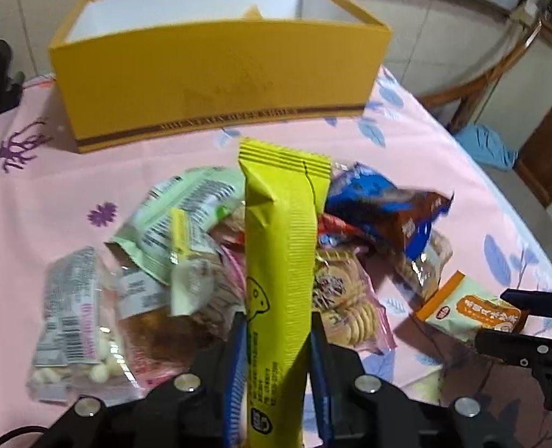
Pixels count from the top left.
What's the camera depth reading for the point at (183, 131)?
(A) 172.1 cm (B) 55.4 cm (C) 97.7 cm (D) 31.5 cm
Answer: D
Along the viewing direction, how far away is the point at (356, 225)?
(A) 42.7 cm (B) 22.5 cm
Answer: B
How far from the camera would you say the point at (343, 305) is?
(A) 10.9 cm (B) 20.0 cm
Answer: B
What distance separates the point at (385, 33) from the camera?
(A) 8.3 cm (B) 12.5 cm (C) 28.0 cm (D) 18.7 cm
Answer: C
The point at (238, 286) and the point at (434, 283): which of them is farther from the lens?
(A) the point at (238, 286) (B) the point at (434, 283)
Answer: B
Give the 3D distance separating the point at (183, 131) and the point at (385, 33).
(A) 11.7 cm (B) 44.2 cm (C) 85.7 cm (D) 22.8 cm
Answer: D
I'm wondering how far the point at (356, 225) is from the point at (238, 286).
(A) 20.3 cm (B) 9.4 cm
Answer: B
